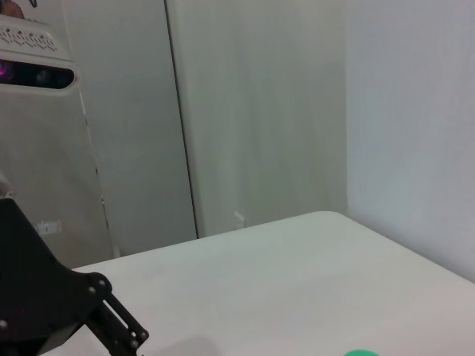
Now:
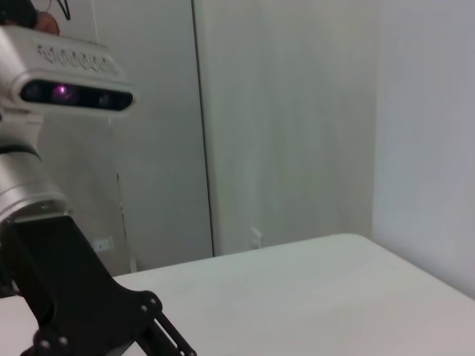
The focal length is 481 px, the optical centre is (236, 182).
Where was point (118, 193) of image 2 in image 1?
[97, 182]
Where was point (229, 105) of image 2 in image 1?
[205, 88]
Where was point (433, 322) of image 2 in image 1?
[404, 293]
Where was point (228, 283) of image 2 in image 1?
[200, 265]
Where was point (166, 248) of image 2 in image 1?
[149, 236]
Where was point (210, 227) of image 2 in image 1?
[193, 213]
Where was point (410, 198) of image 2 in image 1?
[379, 172]
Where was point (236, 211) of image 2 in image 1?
[217, 195]
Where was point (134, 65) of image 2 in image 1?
[106, 51]
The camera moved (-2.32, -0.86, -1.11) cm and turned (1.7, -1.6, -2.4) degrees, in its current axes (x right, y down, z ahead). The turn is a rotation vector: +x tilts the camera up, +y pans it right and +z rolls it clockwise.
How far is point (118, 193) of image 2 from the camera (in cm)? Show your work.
Same point in image 1: (97, 182)
Lens distortion: small
With the camera's turn undone = (97, 182) rotated by (-1.7, 1.6, 2.4) degrees = (111, 191)
Parallax in x = 111 − 118 = -7 px, too small to triangulate
Depth by eye ≈ 211.8 cm
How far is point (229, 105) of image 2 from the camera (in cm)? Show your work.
Same point in image 1: (205, 88)
Lens distortion: small
With the camera's turn undone = (205, 88) rotated by (-1.7, 1.6, 2.4) degrees = (222, 102)
Parallax in x = 222 − 229 = -7 px, too small to triangulate
Depth by eye ≈ 173.3 cm
